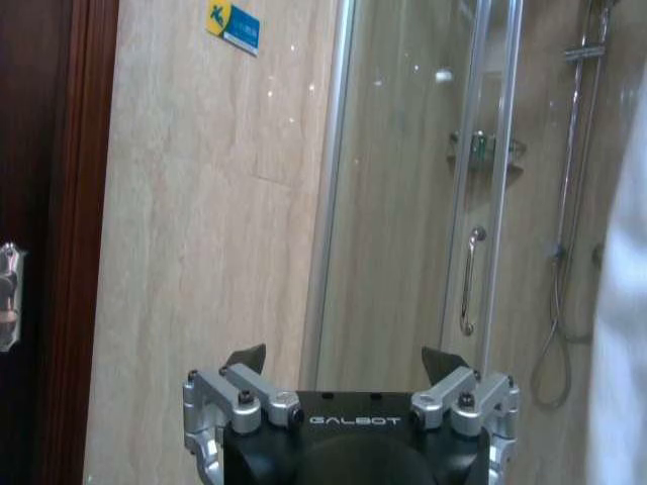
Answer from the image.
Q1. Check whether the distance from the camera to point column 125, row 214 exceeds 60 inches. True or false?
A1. False

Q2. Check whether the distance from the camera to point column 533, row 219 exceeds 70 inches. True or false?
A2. False

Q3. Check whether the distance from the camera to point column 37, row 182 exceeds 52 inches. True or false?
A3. False

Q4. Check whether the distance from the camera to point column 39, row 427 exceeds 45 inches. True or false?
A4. False

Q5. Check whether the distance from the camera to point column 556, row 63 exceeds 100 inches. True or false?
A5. False

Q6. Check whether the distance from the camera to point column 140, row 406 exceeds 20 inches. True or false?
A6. True

